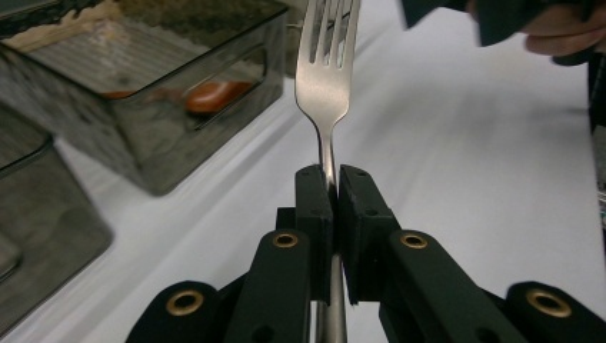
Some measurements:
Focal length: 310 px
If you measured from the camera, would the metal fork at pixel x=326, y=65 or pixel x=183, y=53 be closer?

The metal fork at pixel x=326, y=65 sits closer.

